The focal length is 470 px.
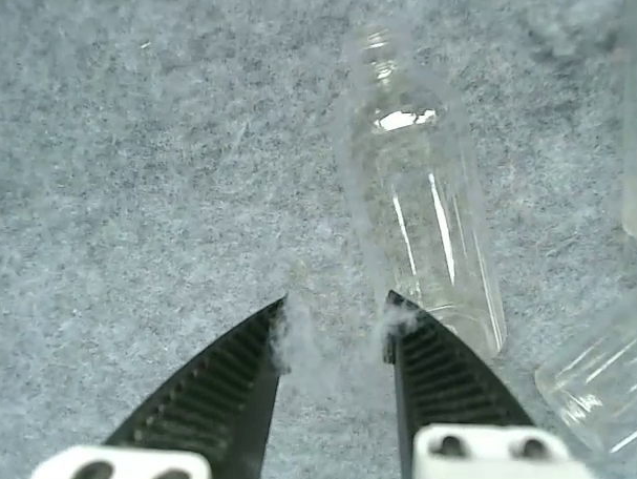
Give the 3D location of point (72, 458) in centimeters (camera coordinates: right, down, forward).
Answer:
(-3.7, 3.3, 7.1)

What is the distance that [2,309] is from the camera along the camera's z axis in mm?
194

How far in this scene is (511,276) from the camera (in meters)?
0.185

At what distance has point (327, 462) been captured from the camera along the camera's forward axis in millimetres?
222

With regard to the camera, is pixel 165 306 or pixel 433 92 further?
pixel 165 306

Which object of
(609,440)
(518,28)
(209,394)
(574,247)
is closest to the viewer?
(209,394)

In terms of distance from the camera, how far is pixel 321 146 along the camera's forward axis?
167 millimetres

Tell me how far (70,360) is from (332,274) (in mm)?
119

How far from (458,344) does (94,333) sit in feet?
0.507

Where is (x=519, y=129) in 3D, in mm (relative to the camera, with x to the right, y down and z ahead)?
(69, -38, 164)

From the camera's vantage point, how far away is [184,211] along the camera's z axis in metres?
0.177

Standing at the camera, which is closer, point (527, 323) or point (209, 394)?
point (209, 394)

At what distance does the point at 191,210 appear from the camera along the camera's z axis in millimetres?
177

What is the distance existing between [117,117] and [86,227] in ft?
0.147

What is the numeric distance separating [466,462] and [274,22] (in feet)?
0.445

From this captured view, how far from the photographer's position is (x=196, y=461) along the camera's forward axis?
72 mm

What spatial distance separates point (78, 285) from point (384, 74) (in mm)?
142

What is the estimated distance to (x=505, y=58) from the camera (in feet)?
0.509

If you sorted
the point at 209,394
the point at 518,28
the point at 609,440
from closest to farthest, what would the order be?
the point at 209,394 < the point at 518,28 < the point at 609,440

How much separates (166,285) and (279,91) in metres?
0.088

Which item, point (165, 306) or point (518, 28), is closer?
point (518, 28)

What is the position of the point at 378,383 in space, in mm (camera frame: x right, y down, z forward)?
(26, 62, 205)

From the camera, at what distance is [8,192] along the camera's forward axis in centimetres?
17.5
